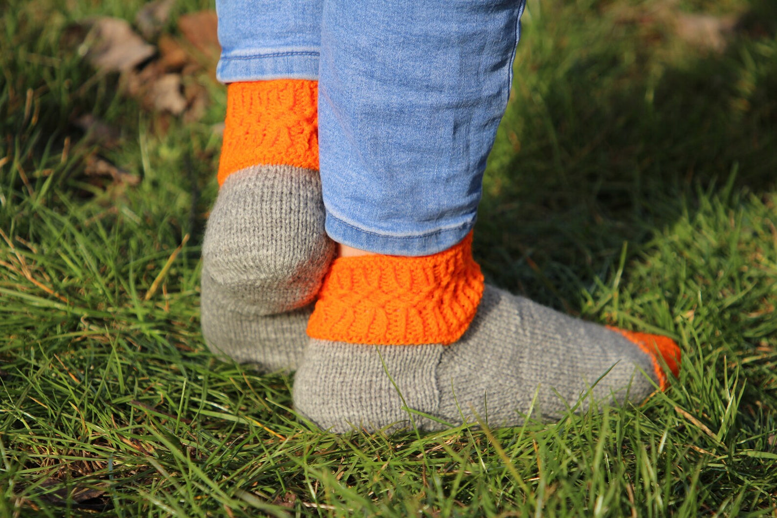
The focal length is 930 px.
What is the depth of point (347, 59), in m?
0.467
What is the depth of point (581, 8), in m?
1.049
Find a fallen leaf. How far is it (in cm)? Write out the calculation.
Location: (113, 45)
Opposite edges: (85, 36), (150, 57)
Size in pixels = sqrt((150 - 85)^2 + (57 - 36)^2) = 68 px
Real size: about 6.5 cm
Distance = focal length * real size / size in pixels = 930 * 6.5 / 68 = 88.9 cm
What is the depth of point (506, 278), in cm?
71.6
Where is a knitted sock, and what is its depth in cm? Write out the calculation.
Location: (471, 357)
Opposite edges: (312, 338), (676, 366)
Size in pixels = sqrt((676 - 312)^2 + (366 - 338)^2) = 365 px
Real size: about 21.8 cm
Distance = focal length * real size / size in pixels = 930 * 21.8 / 365 = 55.5 cm
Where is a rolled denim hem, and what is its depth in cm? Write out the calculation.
Location: (394, 242)
Opposite edges: (326, 232), (463, 238)
Size in pixels = sqrt((463 - 326)^2 + (238 - 232)^2) = 137 px
Real size: about 7.5 cm
Distance = focal length * real size / size in pixels = 930 * 7.5 / 137 = 50.9 cm
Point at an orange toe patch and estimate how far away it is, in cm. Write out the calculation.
Location: (656, 352)
Opposite edges: (608, 325), (679, 373)
Size in pixels = sqrt((679 - 608)^2 + (373 - 325)^2) = 86 px
Real size: about 5.7 cm
Distance = focal length * real size / size in pixels = 930 * 5.7 / 86 = 61.6 cm
